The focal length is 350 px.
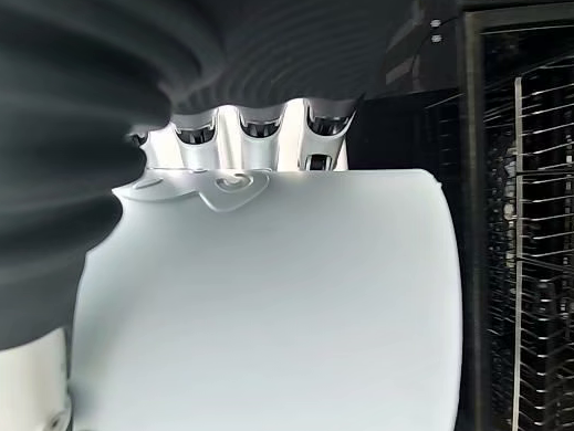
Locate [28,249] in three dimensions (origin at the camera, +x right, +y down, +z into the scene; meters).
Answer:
(-0.042, 0.005, 0.052)

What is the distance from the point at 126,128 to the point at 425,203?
0.074 metres

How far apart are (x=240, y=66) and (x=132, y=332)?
0.224 ft

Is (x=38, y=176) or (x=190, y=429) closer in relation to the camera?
(x=38, y=176)

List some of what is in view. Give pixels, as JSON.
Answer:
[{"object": "cup", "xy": [273, 319]}]

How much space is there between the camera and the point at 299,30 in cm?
7.2

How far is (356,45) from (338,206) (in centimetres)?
3.7

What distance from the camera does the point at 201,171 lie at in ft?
0.360

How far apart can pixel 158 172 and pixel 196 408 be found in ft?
0.225

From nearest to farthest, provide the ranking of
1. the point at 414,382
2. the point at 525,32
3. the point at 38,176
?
1. the point at 38,176
2. the point at 414,382
3. the point at 525,32

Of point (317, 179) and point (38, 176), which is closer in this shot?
point (38, 176)

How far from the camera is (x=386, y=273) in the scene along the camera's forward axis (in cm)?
8.6

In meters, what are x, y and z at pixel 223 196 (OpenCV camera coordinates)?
(-0.018, -0.005, 0.097)

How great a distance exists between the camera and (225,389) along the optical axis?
0.080 metres

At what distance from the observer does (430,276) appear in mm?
87

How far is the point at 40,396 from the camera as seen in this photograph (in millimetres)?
66

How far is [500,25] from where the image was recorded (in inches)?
9.80

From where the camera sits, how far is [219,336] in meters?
0.082
